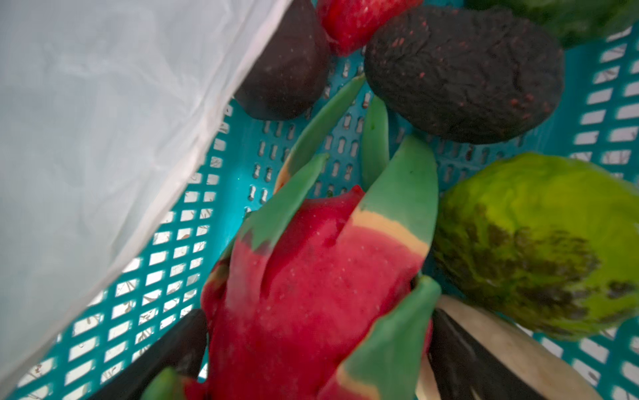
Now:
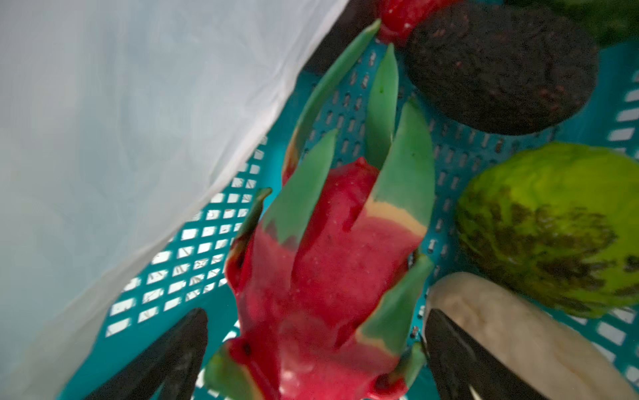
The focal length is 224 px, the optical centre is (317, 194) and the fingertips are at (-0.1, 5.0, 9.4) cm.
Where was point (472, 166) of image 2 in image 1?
[443, 176]
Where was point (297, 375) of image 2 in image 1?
out of view
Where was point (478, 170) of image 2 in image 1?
[450, 181]
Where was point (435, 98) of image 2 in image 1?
[401, 110]
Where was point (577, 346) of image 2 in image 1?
[562, 378]
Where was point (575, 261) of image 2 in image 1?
[557, 288]
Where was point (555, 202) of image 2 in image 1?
[534, 225]
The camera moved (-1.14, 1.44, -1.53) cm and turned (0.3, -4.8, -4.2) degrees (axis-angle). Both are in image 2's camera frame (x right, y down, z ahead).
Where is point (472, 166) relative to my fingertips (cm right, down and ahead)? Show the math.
Match in image 1: (443, 176)
Lens distortion: small
With the camera's turn undone = (443, 176) rotated by (-0.3, 4.8, 4.2) degrees = (470, 187)
Disparity in y = 187 - 166 = 21 px
Pixels from centre = 187 - 194 = -7 px
Depth = (focal length × move down - pixels from centre × move ahead) / disparity = (224 × 1.44 - (-7) × (-1.53)) / 21 = (322.56 - 10.71) / 21 = 311.85 / 21 = 14.9 cm
Right of the camera = (x - centre x) × depth / focal length = (472 - 317) × 14.9 / 224 = 10.3 cm
Down from the camera = (y - centre y) × depth / focal length = (166 - 194) × 14.9 / 224 = -1.9 cm
Offset = (right, down, depth) - fingertips = (10.3, -1.9, 14.9) - (-0.1, 5.0, 9.4) = (10.4, -6.9, 5.5) cm
Between the fingers? no
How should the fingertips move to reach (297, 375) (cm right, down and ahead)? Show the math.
Match in image 1: out of view, so can't triangulate
Estimated depth ≈ 8.8 cm
Right of the camera ≈ -0.8 cm
Down from the camera ≈ 6.6 cm
Offset = (right, down, depth) - fingertips = (-0.8, 6.6, 8.8) - (-0.1, 5.0, 9.4) = (-0.7, 1.6, -0.6) cm
Between the fingers? maybe
